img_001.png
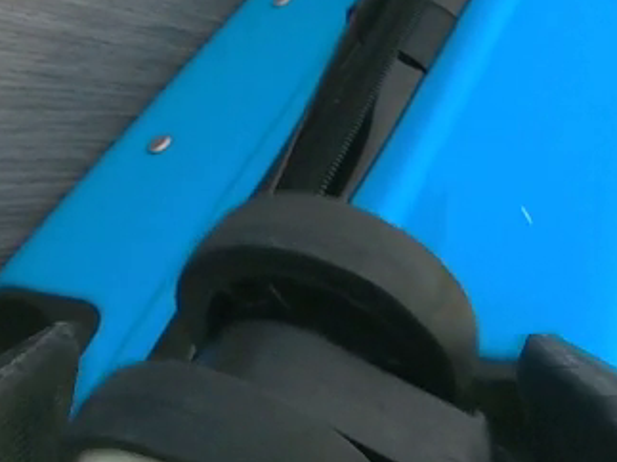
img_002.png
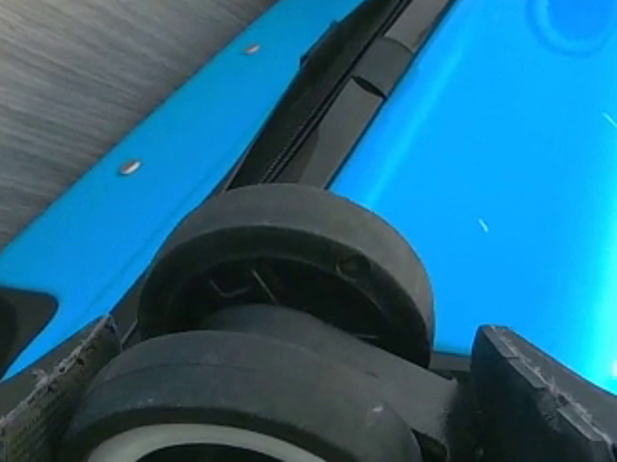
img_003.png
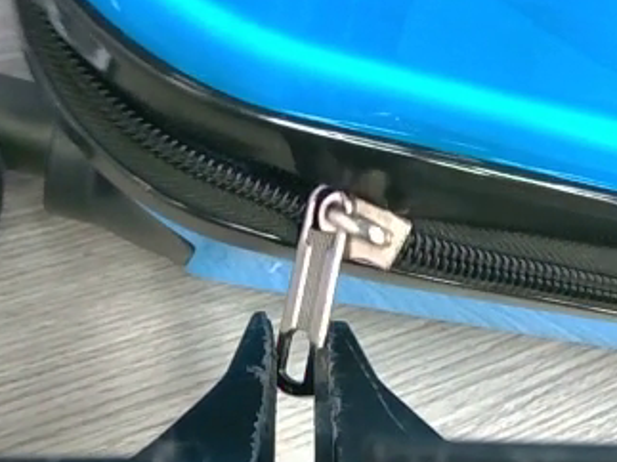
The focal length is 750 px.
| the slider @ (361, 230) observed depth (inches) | 5.7 |
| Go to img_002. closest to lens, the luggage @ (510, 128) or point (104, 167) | luggage @ (510, 128) |
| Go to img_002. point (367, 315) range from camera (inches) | 5.1 |
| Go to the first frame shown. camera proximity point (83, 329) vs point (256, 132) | point (83, 329) |
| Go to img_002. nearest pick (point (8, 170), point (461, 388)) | point (461, 388) |
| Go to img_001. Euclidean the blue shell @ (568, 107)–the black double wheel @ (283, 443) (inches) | 6.3 |
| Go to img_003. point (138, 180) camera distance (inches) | 6.0 |
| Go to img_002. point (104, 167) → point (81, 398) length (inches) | 8.9 |
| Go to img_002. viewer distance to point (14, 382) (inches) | 4.3 |
